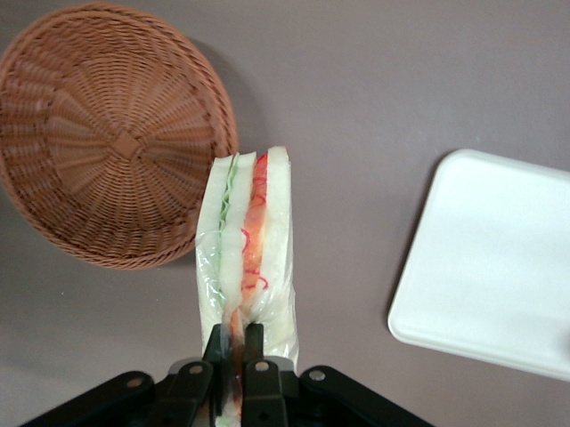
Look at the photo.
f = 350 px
How far is the sandwich located at (249, 241) from the tray located at (491, 266)? Reply in plain English. Taking depth into account, the sandwich located at (249, 241) and the tray located at (491, 266) are 42 centimeters apart.
Camera-wise, the tray located at (491, 266) or the sandwich located at (249, 241), which is closer? Reply in plain English. The tray located at (491, 266) and the sandwich located at (249, 241) differ in depth, and the closer of them is the sandwich.
what depth is the spot at pixel (544, 170) at
Reply in plain English. The spot at pixel (544, 170) is at a depth of 42 centimeters.
Can you estimate how far the basket located at (107, 134) is from the spot at pixel (107, 278)? Reply in plain English. distance from the spot at pixel (107, 278) to the basket located at (107, 134) is roughly 20 centimeters
Which is closer to where the photo was taken from, the spot at pixel (300, 306) or the spot at pixel (126, 53)? Reply in plain English. Comparing the spot at pixel (300, 306) and the spot at pixel (126, 53), the smaller distance from the camera belongs to the spot at pixel (126, 53).
Tell me how far it is between the spot at pixel (19, 318) and the spot at pixel (323, 204). Reply in plain English. The actual distance between the spot at pixel (19, 318) and the spot at pixel (323, 204) is close to 48 centimeters.
Please compare the spot at pixel (19, 318) and the basket located at (107, 134) and say which is nearer to the camera. Reply in plain English. Checking the spot at pixel (19, 318) against the basket located at (107, 134), the one with less depth is the basket located at (107, 134).
What's the depth to the spot at pixel (107, 278)? Reply in plain English. The spot at pixel (107, 278) lies at roughly 49 centimeters from the camera.
